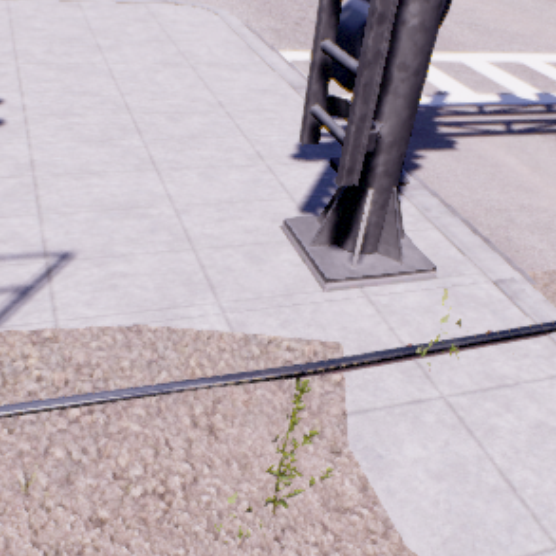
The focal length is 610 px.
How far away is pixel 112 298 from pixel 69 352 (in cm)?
75

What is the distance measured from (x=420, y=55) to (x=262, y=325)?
87.6 inches

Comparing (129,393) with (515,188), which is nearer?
(129,393)

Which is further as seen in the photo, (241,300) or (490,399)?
(241,300)

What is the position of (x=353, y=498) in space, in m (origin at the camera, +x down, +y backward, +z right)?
(1.29, -3.39, 0.44)

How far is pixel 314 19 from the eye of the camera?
14.6m

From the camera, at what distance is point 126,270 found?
5107 millimetres

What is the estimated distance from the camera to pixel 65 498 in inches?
121

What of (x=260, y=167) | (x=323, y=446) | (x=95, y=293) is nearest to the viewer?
(x=323, y=446)

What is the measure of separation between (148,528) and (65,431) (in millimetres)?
848

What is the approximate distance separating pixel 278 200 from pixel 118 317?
252 centimetres

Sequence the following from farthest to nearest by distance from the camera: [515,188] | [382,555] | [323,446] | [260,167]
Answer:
1. [515,188]
2. [260,167]
3. [323,446]
4. [382,555]

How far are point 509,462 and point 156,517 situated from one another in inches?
88.7

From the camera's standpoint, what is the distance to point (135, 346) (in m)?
4.24

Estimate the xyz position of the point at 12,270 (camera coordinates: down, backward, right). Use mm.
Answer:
(-35, -4919, -2159)

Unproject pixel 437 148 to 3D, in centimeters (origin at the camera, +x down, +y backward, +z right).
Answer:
(-170, -897, 218)

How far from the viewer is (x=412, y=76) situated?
4.79 m

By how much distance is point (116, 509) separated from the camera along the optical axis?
3067mm

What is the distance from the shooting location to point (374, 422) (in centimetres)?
395

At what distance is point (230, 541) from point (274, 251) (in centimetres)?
309

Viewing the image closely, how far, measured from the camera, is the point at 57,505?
303 centimetres

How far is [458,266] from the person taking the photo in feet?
19.0
